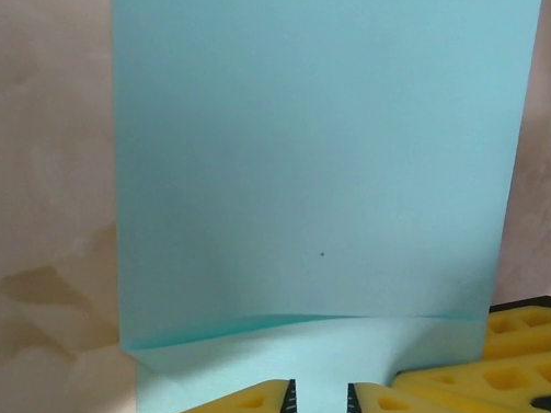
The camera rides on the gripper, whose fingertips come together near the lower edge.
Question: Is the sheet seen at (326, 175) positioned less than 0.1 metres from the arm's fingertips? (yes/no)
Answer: Yes.

